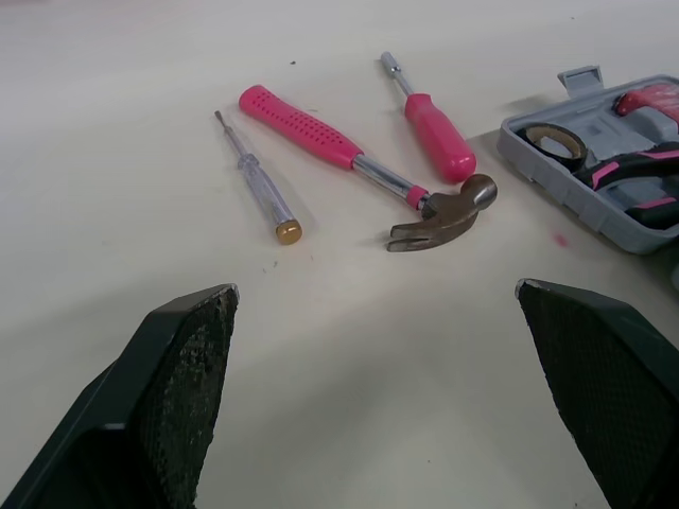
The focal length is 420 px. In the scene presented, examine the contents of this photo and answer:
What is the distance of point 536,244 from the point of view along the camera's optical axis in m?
0.231

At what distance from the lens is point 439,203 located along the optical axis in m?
0.210

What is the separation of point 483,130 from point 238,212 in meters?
0.186

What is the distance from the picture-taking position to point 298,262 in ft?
0.667

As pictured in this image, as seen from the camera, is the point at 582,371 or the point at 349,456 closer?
the point at 582,371

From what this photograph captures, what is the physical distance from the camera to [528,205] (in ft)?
0.827

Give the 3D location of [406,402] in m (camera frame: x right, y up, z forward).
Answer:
(0.024, -0.056, 0.160)

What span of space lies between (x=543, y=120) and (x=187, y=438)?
0.293 metres

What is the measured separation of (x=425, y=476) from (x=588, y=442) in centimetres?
8.1

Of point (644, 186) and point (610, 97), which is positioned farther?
point (610, 97)

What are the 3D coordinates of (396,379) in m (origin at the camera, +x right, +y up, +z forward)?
(0.020, -0.048, 0.166)

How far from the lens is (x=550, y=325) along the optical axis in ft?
0.295

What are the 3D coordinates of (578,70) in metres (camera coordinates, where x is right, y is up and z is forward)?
(0.173, 0.137, 0.309)

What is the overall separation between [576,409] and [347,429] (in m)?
0.089

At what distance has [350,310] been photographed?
7.36 inches

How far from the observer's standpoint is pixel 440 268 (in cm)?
21.1

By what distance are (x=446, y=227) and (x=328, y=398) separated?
9.7cm

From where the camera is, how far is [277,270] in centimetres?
19.8

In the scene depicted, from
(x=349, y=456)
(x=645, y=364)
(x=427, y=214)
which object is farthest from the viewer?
(x=427, y=214)

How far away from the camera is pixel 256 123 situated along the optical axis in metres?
0.277

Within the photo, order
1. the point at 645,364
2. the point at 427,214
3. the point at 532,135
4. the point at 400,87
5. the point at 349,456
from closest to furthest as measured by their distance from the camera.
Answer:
the point at 645,364 → the point at 349,456 → the point at 427,214 → the point at 532,135 → the point at 400,87

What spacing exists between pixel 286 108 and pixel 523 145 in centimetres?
14.4
